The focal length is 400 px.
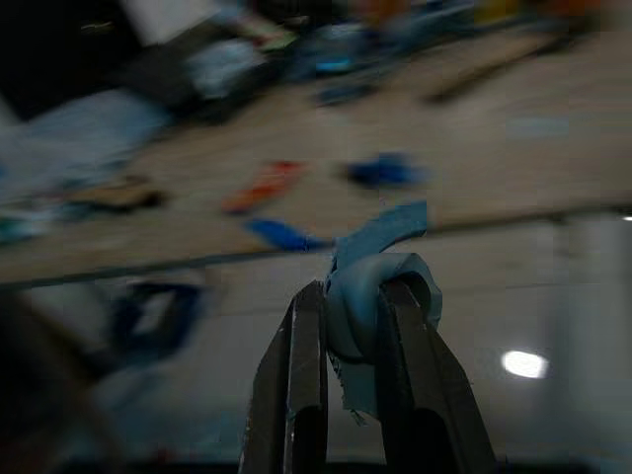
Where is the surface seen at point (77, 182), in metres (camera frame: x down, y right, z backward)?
(-0.063, -0.310, -0.525)

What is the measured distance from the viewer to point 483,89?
1.410 ft

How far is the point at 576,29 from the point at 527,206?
0.31 m

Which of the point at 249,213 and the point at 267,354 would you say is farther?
the point at 249,213

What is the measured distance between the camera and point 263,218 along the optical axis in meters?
0.35

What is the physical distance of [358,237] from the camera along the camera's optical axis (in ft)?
0.41

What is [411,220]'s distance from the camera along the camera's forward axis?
0.13 m

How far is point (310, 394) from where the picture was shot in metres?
0.07

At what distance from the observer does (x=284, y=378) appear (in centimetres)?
7.5

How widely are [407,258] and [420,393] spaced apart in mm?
42

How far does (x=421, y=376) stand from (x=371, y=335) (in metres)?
0.02

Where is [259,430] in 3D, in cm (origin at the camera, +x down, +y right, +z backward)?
(3.4, -0.9, -6.7)

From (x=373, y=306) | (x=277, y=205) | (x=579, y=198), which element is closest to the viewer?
(x=373, y=306)

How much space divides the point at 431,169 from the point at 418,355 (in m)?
0.28

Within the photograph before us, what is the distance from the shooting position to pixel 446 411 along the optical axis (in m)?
0.07

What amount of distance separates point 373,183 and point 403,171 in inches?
1.06

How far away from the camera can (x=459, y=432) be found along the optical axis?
0.07 metres

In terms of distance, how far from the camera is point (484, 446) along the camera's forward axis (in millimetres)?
64

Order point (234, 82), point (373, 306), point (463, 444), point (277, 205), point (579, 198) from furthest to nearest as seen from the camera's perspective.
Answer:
point (234, 82) → point (277, 205) → point (579, 198) → point (373, 306) → point (463, 444)

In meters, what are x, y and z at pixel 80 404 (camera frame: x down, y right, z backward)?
(0.382, -0.510, -0.874)

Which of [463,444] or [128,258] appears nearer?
[463,444]
